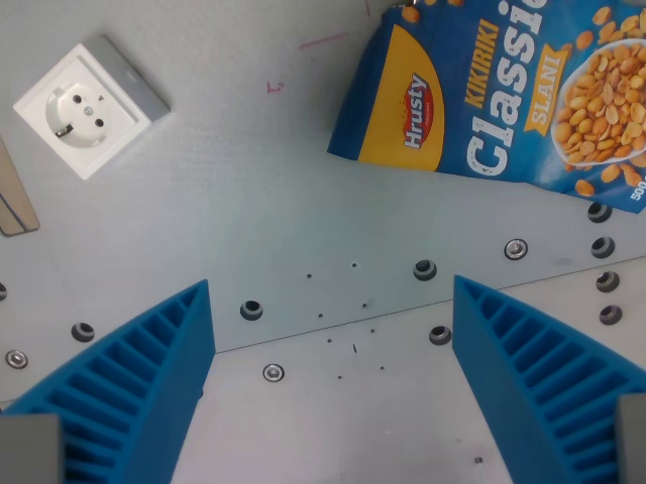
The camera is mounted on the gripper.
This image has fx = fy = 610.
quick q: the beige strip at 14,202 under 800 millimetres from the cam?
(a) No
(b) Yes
b
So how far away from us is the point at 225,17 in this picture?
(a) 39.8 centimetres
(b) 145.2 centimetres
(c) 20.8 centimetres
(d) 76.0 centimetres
a
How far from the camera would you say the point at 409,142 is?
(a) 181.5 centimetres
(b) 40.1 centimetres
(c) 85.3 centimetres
b
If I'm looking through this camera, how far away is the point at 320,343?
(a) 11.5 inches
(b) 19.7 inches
b
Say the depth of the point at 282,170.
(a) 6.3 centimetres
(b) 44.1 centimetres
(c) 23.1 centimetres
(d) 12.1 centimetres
b
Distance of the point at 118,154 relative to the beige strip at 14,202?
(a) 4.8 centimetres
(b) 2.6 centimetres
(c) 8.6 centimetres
c
